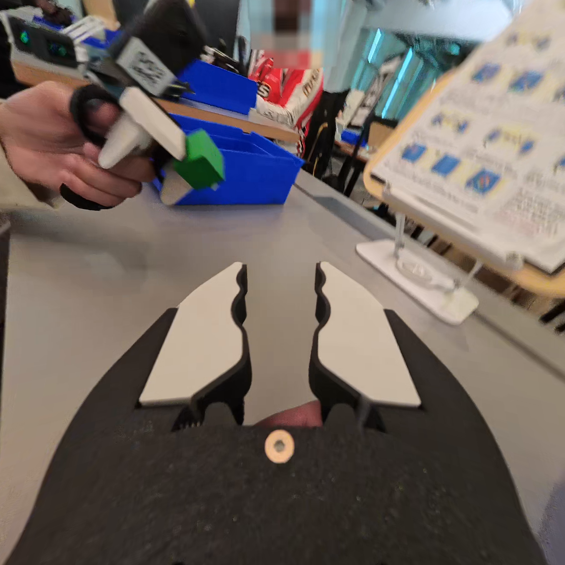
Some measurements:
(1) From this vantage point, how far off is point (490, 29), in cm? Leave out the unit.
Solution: 352.3
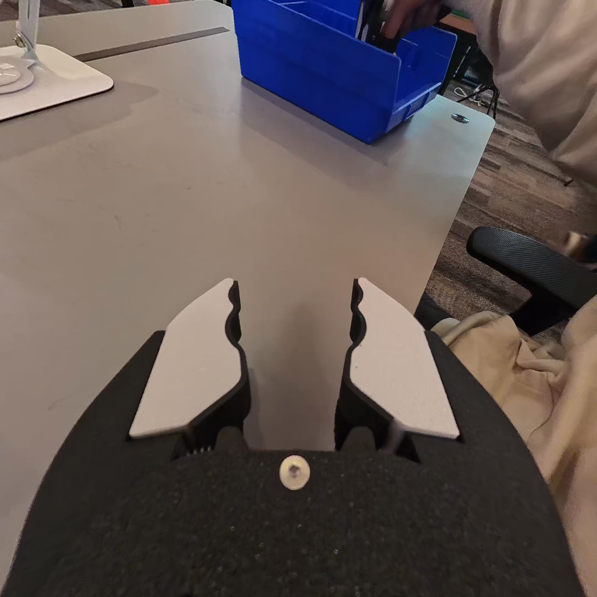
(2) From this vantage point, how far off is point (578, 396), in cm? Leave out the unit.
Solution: 22.2
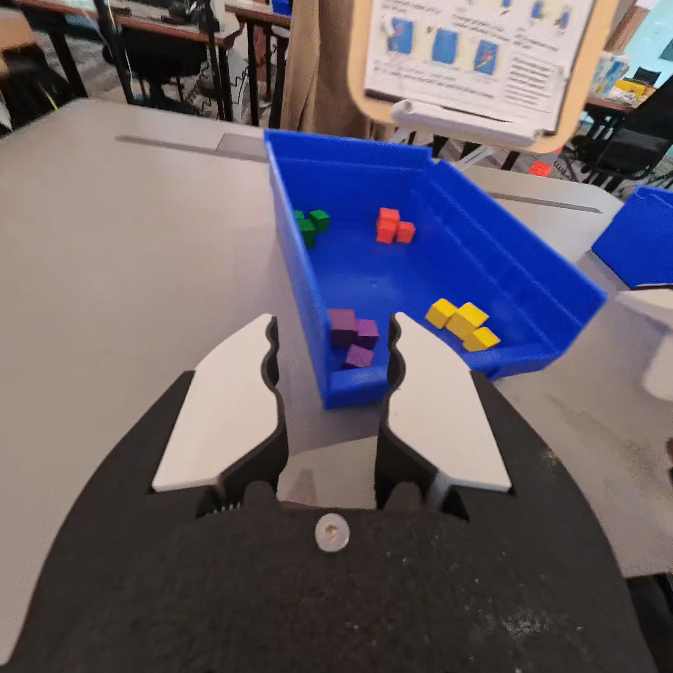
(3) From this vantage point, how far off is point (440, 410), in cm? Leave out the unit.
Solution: 7.7
